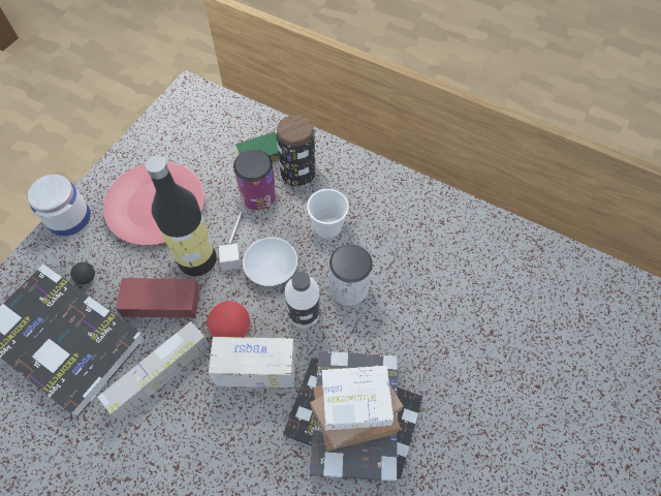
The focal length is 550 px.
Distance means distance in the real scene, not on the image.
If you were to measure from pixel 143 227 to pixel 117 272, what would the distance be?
0.339ft

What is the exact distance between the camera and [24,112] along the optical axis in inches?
90.57

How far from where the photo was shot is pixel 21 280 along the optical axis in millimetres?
1047

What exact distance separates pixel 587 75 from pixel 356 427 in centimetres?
218.7

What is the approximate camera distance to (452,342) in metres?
1.00

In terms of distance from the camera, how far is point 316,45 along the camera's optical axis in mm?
1221

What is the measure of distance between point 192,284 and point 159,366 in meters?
0.16

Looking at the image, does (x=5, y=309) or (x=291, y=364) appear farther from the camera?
(x=5, y=309)

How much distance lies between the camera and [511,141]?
1156 mm

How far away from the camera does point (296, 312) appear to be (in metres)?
0.95

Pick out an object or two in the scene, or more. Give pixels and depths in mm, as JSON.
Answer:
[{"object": "jar", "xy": [296, 150], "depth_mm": 1045}, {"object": "can", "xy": [349, 274], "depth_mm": 938}, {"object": "bottle", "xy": [303, 300], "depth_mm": 914}]

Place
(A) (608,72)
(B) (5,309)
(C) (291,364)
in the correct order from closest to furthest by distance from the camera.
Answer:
(C) (291,364), (B) (5,309), (A) (608,72)

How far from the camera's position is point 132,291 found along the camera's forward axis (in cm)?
99.7

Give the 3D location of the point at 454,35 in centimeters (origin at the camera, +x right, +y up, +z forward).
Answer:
(56.9, 97.1, 254.1)

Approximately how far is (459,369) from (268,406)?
338mm

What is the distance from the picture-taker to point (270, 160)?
1.05 m

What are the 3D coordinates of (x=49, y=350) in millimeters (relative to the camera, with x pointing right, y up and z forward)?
(-488, -178, 952)
